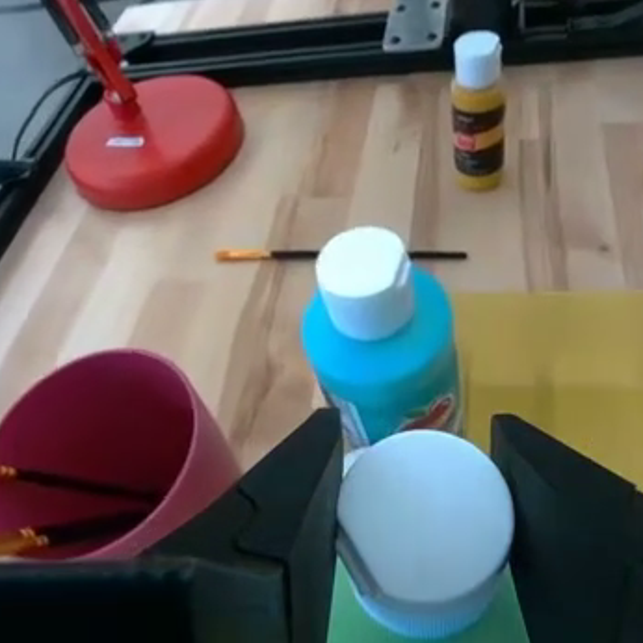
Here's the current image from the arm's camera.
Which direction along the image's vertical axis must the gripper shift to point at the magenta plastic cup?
Go down to aim at the magenta plastic cup.
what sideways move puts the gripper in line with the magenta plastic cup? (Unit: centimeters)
Roughly 11.1 cm to the left for the magenta plastic cup.
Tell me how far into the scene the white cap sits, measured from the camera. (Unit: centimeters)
The white cap sits about 8.8 cm away.
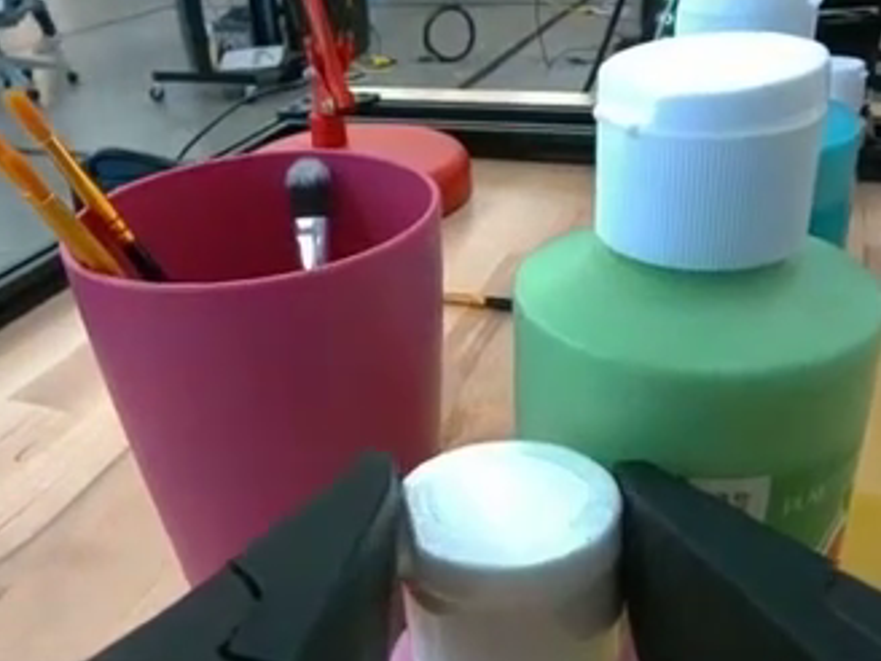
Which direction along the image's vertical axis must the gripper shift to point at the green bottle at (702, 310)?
Go up to aim at the green bottle at (702, 310).
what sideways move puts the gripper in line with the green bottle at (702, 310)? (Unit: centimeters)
Roughly 2.2 cm to the right for the green bottle at (702, 310).
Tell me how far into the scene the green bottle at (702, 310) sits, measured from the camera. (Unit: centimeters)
The green bottle at (702, 310) sits about 10.2 cm away.
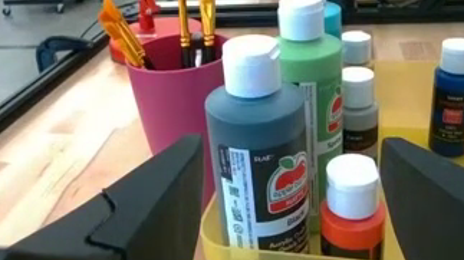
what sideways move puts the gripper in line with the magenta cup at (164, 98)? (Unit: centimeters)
Roughly 7.1 cm to the left for the magenta cup at (164, 98).
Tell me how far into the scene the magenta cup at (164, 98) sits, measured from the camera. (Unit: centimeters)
The magenta cup at (164, 98) sits about 32.4 cm away.
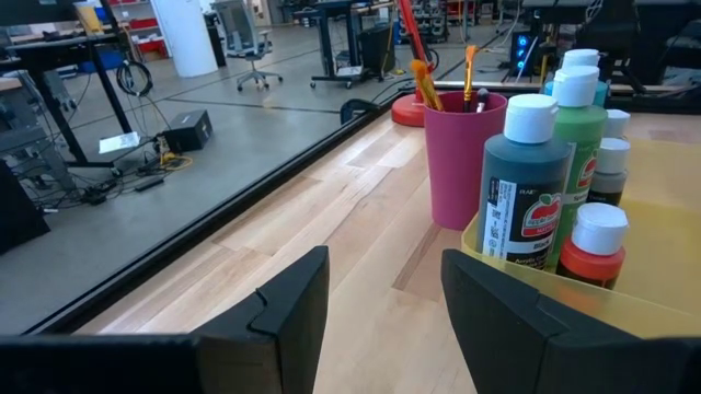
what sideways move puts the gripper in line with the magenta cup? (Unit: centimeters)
Roughly 9.2 cm to the right for the magenta cup.
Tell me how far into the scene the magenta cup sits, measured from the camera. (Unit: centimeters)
The magenta cup sits about 32.6 cm away.
